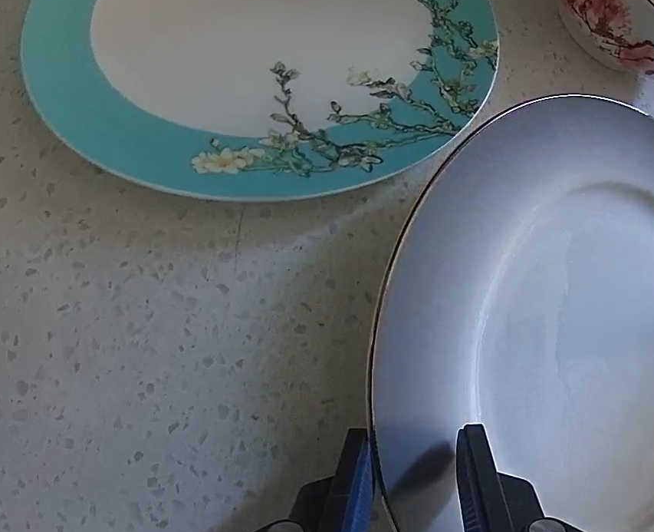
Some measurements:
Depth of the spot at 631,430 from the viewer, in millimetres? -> 140 millimetres
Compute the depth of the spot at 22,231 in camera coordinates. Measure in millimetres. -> 131 millimetres
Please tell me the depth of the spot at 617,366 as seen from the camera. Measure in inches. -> 5.7 inches
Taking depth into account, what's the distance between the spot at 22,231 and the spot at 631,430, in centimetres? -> 22.3 centimetres
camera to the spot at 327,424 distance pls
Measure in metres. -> 0.137 metres
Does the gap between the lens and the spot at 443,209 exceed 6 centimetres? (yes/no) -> yes
